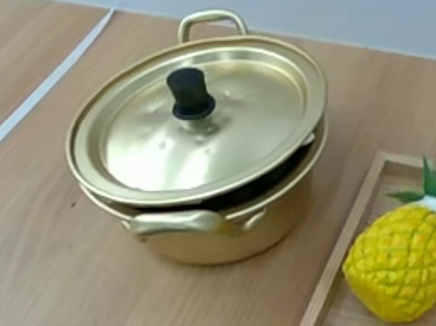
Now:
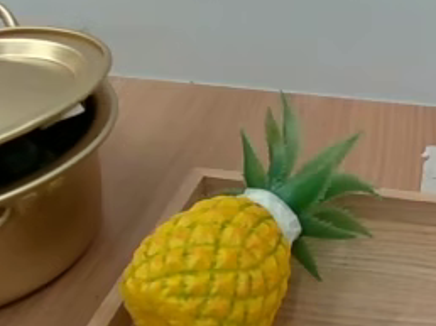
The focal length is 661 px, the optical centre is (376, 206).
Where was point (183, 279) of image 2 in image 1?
[388, 274]
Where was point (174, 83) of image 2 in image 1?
[352, 47]
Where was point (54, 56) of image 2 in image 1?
[284, 70]
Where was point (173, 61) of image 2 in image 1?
[352, 30]
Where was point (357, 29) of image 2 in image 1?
out of view
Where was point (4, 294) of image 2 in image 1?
[257, 249]
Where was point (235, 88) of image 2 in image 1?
[402, 54]
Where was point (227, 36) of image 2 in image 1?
[398, 14]
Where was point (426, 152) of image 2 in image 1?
out of view
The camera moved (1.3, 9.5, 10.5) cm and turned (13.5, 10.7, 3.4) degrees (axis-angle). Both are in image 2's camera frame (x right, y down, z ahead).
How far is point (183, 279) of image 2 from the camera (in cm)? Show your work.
Match in image 1: (388, 274)
Lens distortion: small
Without the rotation = (388, 274) rotated by (-13.5, -10.7, -3.4) degrees = (269, 444)
Disparity in y = 444 - 279 = 165 px
Pixels from centre = 444 - 206 = 238 px
Depth = (focal length × move down - pixels from centre × move ahead) / disparity = (661 × 9.5 - 238 × 10.5) / 165 = (6279.5 - 2499) / 165 = 3780.5 / 165 = 22.9 cm
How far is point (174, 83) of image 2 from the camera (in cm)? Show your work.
Match in image 1: (352, 47)
Lens distortion: small
Without the rotation = (352, 47) rotated by (-13.5, -10.7, -3.4) degrees = (223, 209)
Disparity in y = 209 - 83 = 126 px
Pixels from centre = 209 - 206 = 3 px
Depth = (focal length × move down - pixels from centre × move ahead) / disparity = (661 × 9.5 - 3 × 10.5) / 126 = (6279.5 - 31.5) / 126 = 6248 / 126 = 49.6 cm
